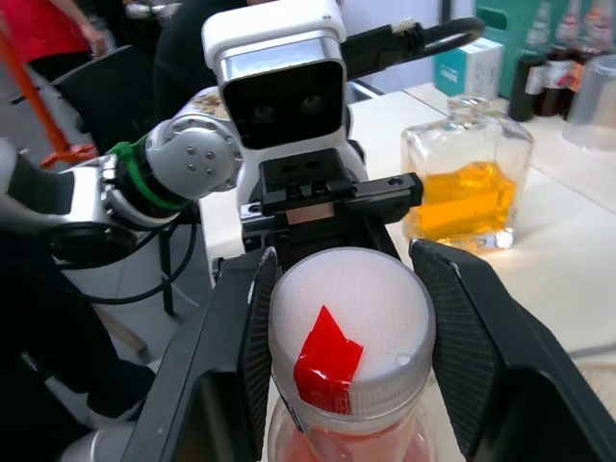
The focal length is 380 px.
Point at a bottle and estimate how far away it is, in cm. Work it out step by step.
Location: (526, 87)
Opposite edges: (519, 58), (545, 63)
Size in the image = sqrt((545 - 519)^2 + (63 - 58)^2) = 26 px
True size: about 3.3 cm
Distance from the camera = focal length * true size / size in the image = 380 * 3.3 / 26 = 48.2 cm
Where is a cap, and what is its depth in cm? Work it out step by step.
Location: (351, 313)
Opposite edges: (342, 247), (362, 420)
Size in the image = sqrt((362 - 342)^2 + (420 - 247)^2) = 174 px
True size: about 3.8 cm
Distance from the camera = focal length * true size / size in the image = 380 * 3.8 / 174 = 8.3 cm
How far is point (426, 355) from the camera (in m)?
0.074
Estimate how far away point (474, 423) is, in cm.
6.5
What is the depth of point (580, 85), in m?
0.441
